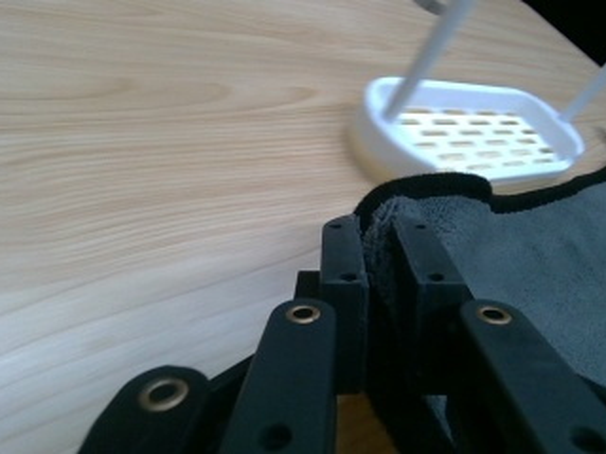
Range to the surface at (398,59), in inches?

It's roughly 11.6 inches from the lens.

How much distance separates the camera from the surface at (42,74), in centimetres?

I'd estimate 17.1 centimetres.

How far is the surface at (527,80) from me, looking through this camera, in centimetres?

Estimated at 36.2 centimetres.

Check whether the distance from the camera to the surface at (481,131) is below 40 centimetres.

Yes

